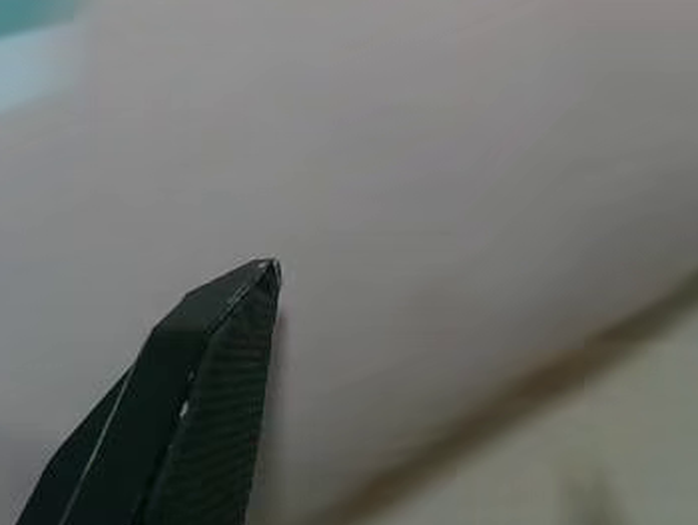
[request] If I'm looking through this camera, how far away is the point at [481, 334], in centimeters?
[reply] around 14.4 centimeters
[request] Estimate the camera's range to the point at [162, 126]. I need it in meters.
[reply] around 0.125 meters
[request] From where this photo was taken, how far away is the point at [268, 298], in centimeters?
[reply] around 11.2 centimeters
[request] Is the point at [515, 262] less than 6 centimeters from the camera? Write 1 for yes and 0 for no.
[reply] 0
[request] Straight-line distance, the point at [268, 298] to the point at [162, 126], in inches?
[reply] around 1.3 inches
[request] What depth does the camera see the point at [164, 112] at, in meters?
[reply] around 0.126 meters
